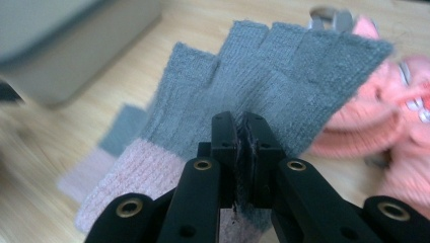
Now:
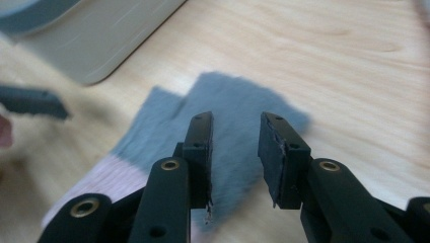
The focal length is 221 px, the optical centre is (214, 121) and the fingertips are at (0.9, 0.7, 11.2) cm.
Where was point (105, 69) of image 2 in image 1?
[67, 95]
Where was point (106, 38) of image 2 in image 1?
[69, 72]
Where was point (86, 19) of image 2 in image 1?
[53, 60]
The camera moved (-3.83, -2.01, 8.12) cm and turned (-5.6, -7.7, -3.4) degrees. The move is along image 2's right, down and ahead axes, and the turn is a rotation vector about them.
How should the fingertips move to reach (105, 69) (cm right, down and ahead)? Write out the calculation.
Same point in image 1: (67, 95)
Lens distortion: small
Without the rotation = (67, 95) rotated by (5.6, 7.7, 3.4) degrees = (107, 68)
Parallax in x = 107 - 105 = 2 px, too small to triangulate
Depth by eye ~ 22.1 cm
Right of the camera = (x - centre x) * depth / focal length = (105 - 214) * 22.1 / 221 = -10.9 cm
Down from the camera = (y - centre y) * depth / focal length = (69 - 121) * 22.1 / 221 = -5.2 cm
Offset = (right, down, depth) - fingertips = (-10.9, -5.2, 22.1) - (0.9, 0.7, 11.2) = (-11.8, -5.9, 10.9) cm
Is that point where the fingertips would close? no
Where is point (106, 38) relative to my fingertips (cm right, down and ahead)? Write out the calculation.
Same point in image 1: (69, 72)
Lens distortion: small
Without the rotation = (69, 72) rotated by (5.6, 7.7, 3.4) degrees = (109, 46)
Parallax in y = 46 - 38 = 8 px, too small to triangulate
Depth by eye ~ 20.5 cm
Right of the camera = (x - centre x) * depth / focal length = (106 - 214) * 20.5 / 221 = -10.0 cm
Down from the camera = (y - centre y) * depth / focal length = (38 - 121) * 20.5 / 221 = -7.7 cm
Offset = (right, down, depth) - fingertips = (-10.0, -7.7, 20.5) - (0.9, 0.7, 11.2) = (-10.9, -8.4, 9.3) cm
Is that point where the fingertips would close? no
